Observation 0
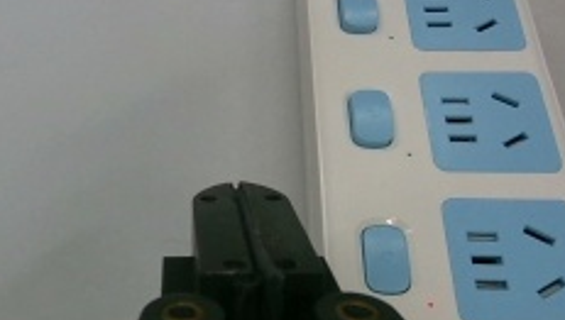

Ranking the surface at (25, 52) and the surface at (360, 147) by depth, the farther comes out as the surface at (25, 52).
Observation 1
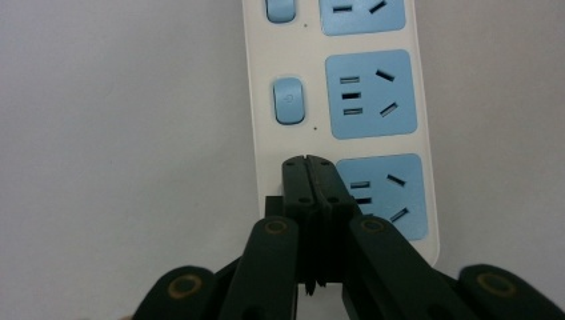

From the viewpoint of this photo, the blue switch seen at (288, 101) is 11.6 cm away.
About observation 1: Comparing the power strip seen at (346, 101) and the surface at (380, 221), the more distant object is the power strip seen at (346, 101).
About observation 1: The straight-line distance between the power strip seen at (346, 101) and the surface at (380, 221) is 5.9 cm.
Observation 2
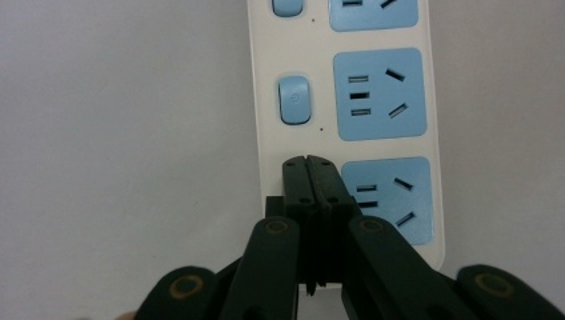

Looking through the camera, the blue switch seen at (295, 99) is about 11.2 cm away.
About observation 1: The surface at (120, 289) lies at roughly 14.4 cm from the camera.
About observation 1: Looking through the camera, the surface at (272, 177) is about 11.8 cm away.
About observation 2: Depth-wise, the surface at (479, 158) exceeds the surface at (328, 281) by 6.0 cm.
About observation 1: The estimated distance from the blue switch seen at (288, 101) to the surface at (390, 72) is 4.3 cm.
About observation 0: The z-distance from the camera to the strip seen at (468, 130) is 16.4 cm.
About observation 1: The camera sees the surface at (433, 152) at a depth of 14.3 cm.
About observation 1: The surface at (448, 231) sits 14.1 cm from the camera.
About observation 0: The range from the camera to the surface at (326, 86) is 17.0 cm.
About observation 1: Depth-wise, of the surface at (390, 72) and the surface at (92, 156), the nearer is the surface at (390, 72).
